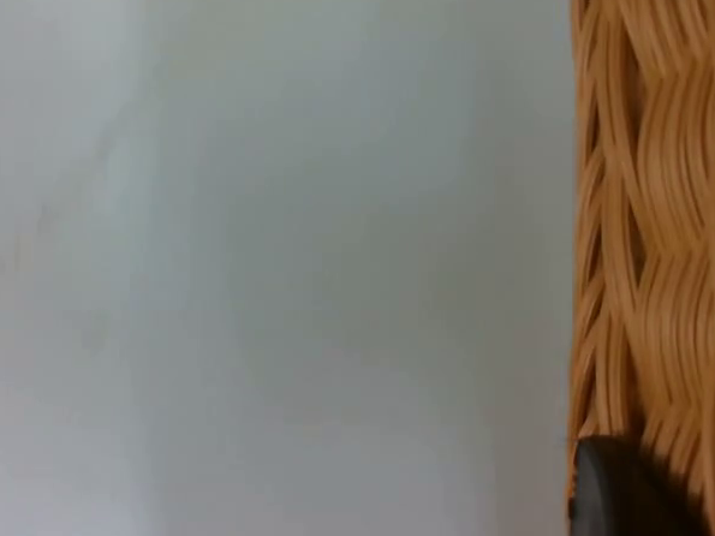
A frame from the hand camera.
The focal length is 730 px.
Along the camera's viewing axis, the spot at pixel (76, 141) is 20 cm out.
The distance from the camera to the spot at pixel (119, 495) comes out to 19 cm.
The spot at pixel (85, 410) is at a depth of 19 cm.
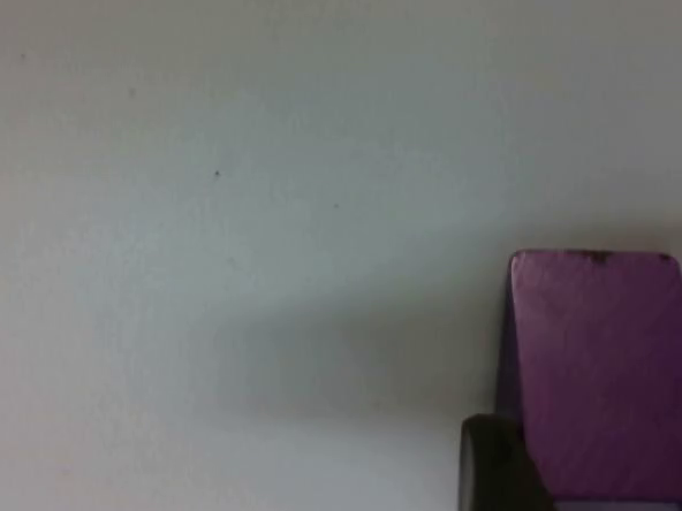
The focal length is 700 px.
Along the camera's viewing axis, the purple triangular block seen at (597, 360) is 12 cm out.
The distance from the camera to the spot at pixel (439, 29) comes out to 12 cm.
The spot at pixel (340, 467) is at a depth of 14 cm.
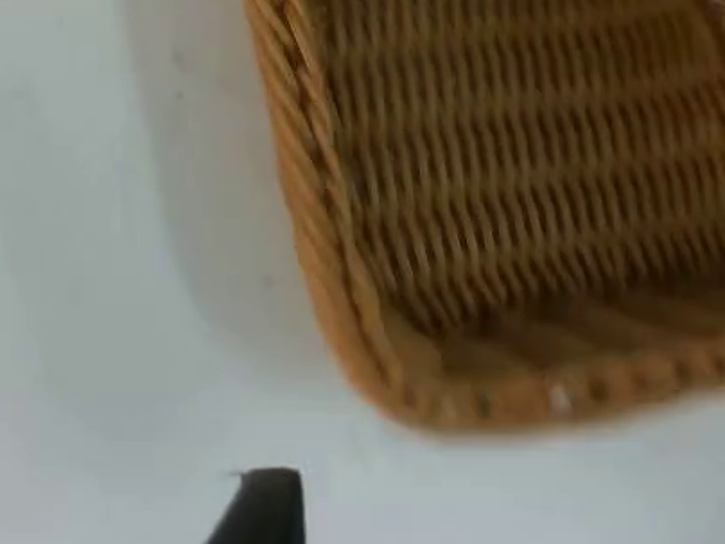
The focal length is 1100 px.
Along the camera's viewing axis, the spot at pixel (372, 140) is 34 cm out.
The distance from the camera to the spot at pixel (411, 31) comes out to 35 cm.
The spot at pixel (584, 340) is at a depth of 31 cm.
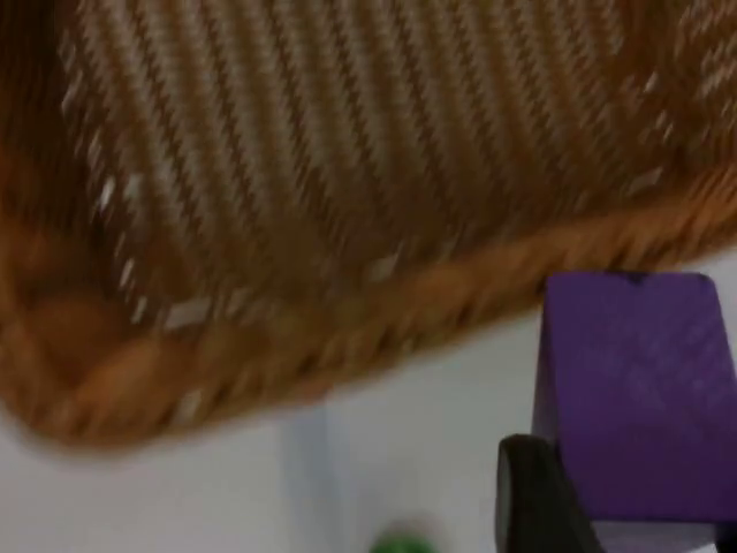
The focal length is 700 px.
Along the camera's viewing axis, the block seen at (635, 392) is 12 cm out.
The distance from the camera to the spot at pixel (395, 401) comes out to 41 cm.
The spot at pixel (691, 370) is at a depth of 12 cm.
